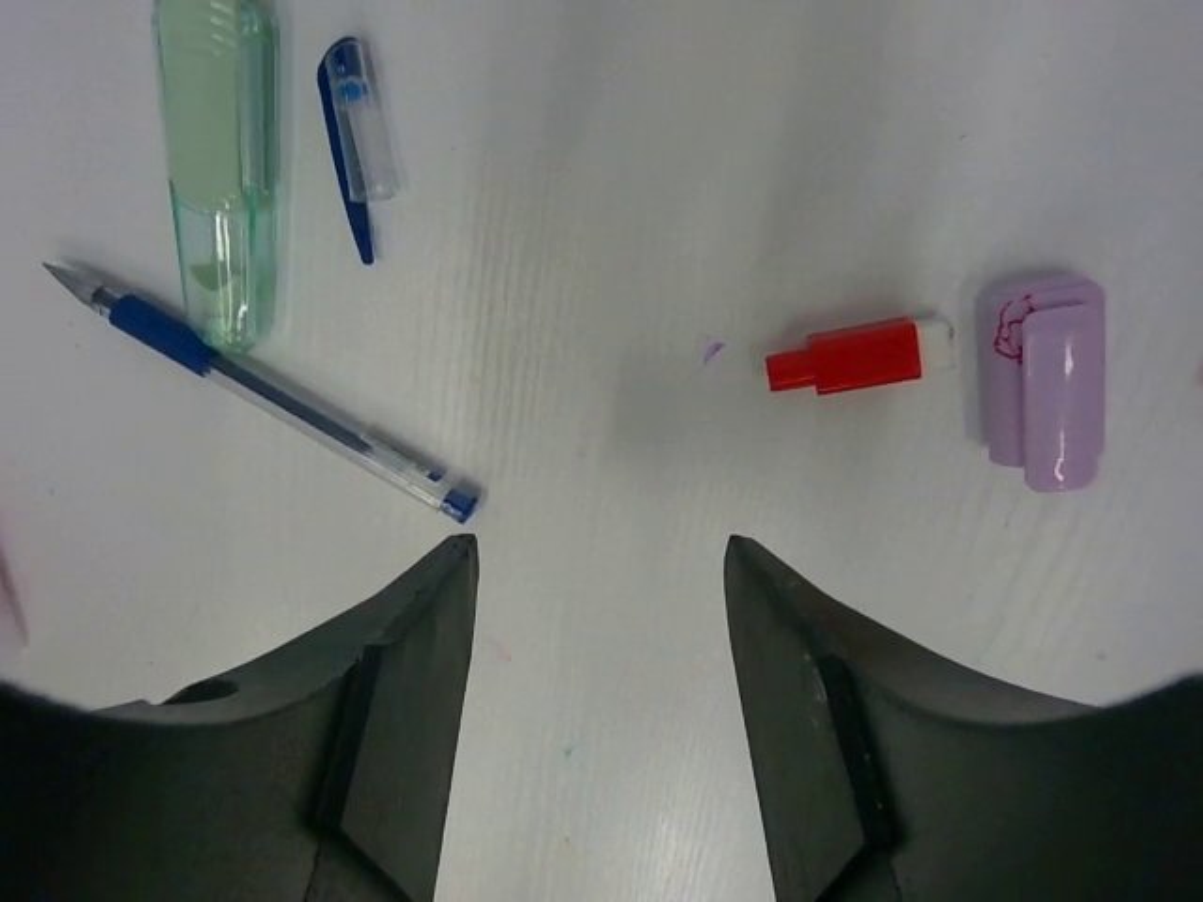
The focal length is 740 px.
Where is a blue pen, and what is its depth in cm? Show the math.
Location: (420, 478)
Endpoints: (46, 267), (474, 507)
Size in pixels = sqrt((474 - 46)**2 + (507 - 267)**2) = 491 px
Actual size ~ 13.9 cm
Distance from the camera = focal length * actual size / size in pixels = 740 * 13.9 / 491 = 20.9 cm
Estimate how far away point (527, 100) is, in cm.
16.9
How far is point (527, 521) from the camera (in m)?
0.21
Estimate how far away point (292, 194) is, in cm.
18.7
